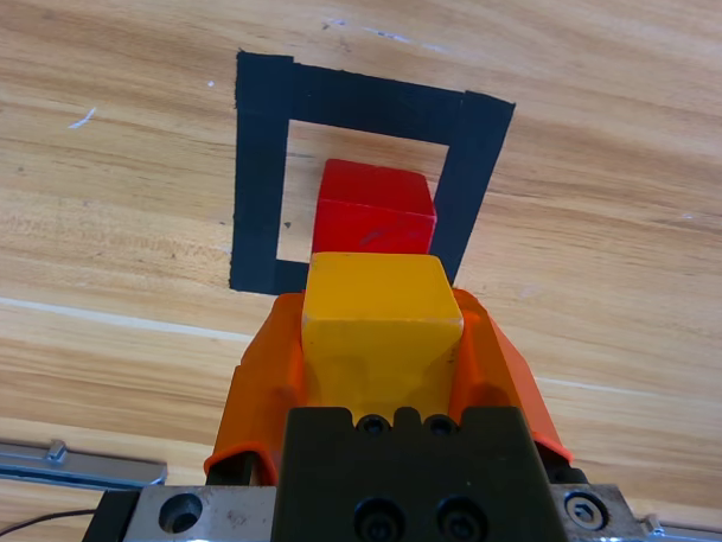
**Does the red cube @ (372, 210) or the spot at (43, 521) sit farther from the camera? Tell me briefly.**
The spot at (43, 521) is more distant.

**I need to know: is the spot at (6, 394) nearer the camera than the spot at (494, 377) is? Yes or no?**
no

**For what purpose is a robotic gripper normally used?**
A robotic gripper is normally used for grasping, holding and moving objects.

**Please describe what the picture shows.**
The picture shows a gripper with orange fingers holding a yellow block in front of a red block, which lies within a black tape outline on a wooden surface.

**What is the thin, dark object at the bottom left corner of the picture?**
It appears to be a thin black cable.

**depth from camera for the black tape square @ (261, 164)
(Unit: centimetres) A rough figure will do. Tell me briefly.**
I'd estimate 19 cm.

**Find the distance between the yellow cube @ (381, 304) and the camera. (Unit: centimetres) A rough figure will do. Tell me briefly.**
Somewhere near 12 cm.

